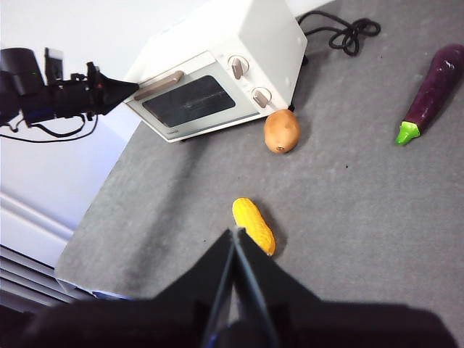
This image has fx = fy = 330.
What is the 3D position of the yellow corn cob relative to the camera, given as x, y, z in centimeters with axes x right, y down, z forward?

[1.5, 6.8, 51.4]

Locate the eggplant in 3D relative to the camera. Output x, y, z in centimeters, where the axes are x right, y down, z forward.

[28.0, -13.5, 44.2]

